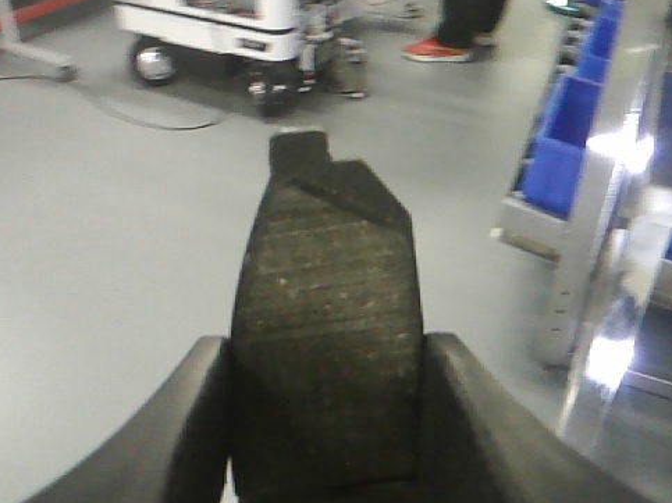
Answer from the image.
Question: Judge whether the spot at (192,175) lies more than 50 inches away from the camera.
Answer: Yes

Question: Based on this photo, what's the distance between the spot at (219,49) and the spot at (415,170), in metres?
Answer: ~0.805 metres

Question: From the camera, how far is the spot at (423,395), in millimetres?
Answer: ~112 millimetres

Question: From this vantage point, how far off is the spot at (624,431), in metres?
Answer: ~1.419 metres

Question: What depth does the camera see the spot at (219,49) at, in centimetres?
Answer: ~233.5 centimetres

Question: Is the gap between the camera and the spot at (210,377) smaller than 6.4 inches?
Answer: Yes

